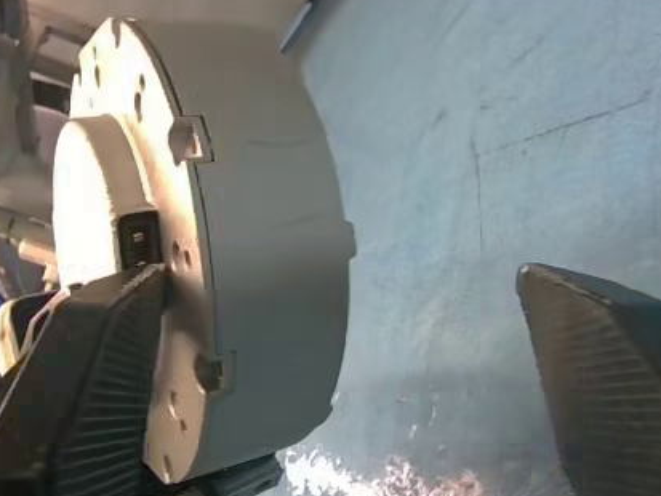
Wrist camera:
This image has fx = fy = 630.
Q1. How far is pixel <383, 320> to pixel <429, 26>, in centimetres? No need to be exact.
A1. 19 centimetres.

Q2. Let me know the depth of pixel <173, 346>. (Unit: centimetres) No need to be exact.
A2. 11 centimetres.

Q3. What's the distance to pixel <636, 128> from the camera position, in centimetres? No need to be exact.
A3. 20 centimetres.

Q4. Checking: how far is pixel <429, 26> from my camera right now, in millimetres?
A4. 383 millimetres.

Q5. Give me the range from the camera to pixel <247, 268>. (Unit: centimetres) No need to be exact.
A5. 9 centimetres.

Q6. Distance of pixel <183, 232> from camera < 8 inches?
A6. Yep.

